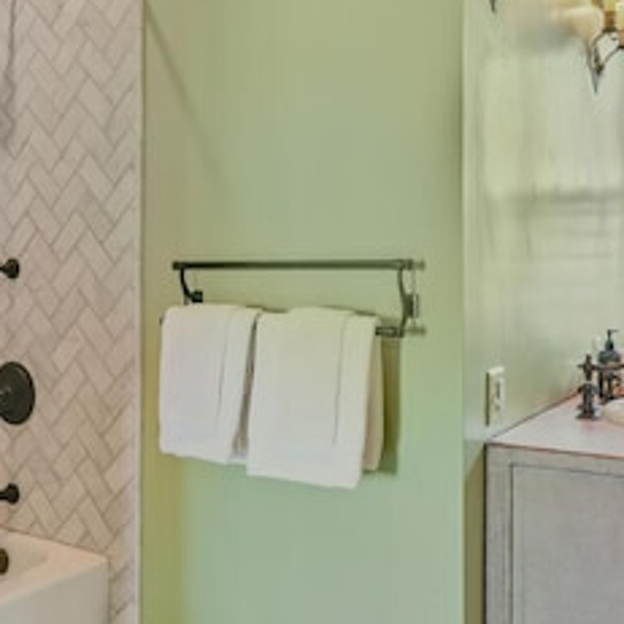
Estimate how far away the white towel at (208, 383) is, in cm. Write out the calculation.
Edge pixels: (211, 304), (193, 459)
Real span ~ 37.2 cm
Span in pixels = sqrt((211 - 193)**2 + (459 - 304)**2) = 156 px
Focal length ~ 800 px
Depth = focal length * real span / span in pixels = 800 * 37.2 / 156 = 190.8 cm
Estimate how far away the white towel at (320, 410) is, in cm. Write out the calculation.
Edge pixels: (313, 307), (313, 486)
Real span ~ 39.3 cm
Span in pixels = 486 - 307 = 179 px
Depth = focal length * real span / span in pixels = 800 * 39.3 / 179 = 175.6 cm
